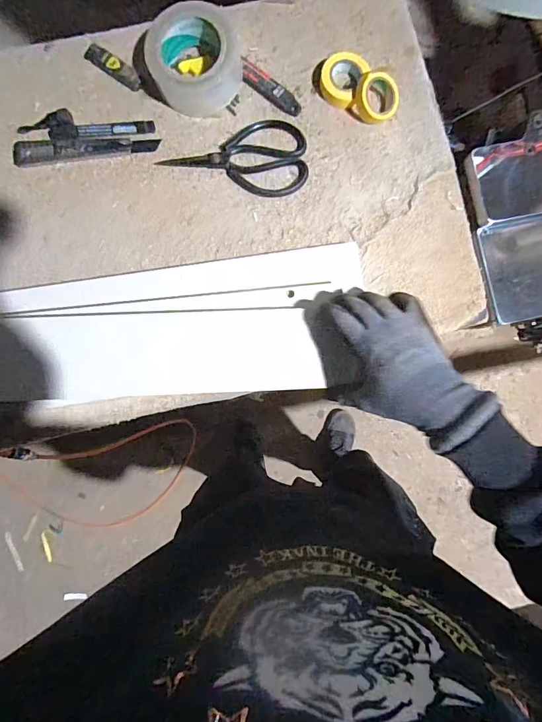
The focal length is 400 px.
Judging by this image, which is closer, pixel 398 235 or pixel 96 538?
pixel 398 235

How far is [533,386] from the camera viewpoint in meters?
1.503

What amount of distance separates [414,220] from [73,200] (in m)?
0.444

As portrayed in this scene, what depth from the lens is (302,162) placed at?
51.5 cm

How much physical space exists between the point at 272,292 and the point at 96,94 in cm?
35.0

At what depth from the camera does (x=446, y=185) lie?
52.5 centimetres

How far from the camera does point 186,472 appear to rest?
139.6cm

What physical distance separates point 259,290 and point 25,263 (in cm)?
29.7

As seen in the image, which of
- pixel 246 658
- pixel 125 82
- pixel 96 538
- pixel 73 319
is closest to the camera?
pixel 246 658

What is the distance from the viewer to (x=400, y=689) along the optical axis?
0.205m

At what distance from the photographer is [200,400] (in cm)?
51.0

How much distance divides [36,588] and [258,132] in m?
1.535

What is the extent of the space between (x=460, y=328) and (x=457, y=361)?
1012mm

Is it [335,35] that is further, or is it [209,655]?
[335,35]

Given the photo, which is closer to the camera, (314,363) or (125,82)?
(314,363)

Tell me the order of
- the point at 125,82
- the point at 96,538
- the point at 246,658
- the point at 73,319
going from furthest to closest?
the point at 96,538
the point at 125,82
the point at 73,319
the point at 246,658

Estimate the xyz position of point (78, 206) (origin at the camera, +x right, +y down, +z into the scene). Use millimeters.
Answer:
(-248, -200, 510)

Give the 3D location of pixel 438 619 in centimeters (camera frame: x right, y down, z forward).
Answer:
(11.3, 17.4, 26.7)

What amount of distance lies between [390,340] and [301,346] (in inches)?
4.43

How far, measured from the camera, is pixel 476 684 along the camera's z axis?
205 millimetres

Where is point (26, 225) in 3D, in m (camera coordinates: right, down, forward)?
(-0.313, -0.173, 0.506)

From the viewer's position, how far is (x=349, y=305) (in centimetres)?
41.3

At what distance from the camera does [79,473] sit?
1.356 meters
